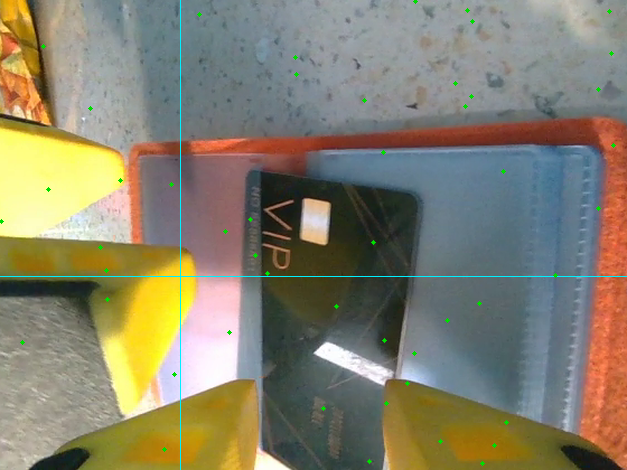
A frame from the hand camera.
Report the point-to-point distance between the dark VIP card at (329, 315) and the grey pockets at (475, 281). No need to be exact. 4 cm.
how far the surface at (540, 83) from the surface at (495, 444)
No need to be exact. 7 cm.
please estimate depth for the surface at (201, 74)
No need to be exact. 17 cm.
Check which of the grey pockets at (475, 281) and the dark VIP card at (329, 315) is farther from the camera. The dark VIP card.
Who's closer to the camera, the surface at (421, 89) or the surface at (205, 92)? The surface at (421, 89).
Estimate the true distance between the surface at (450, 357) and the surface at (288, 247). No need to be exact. 5 cm.
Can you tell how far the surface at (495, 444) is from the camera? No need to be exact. 7 cm.
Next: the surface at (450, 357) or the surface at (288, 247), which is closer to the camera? The surface at (450, 357).
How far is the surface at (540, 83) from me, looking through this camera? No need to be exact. 8 cm.
